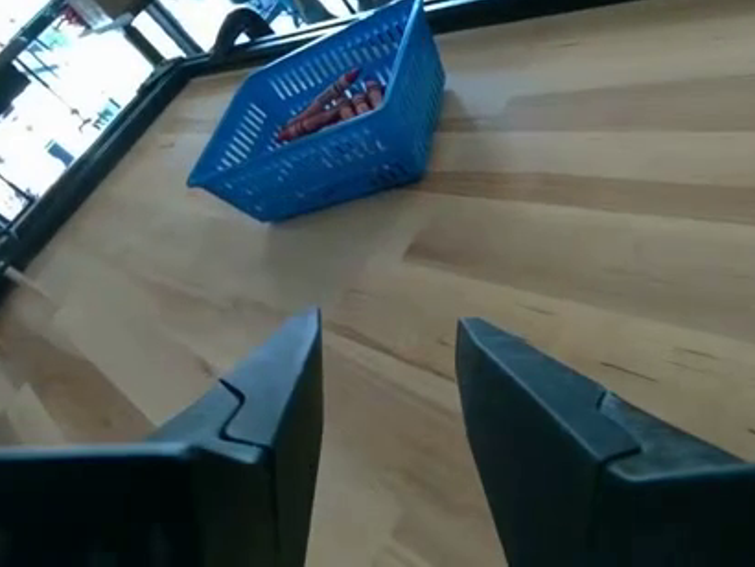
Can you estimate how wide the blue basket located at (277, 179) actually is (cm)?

15.8 centimeters

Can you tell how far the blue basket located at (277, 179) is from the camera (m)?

It's about 0.350 meters away.

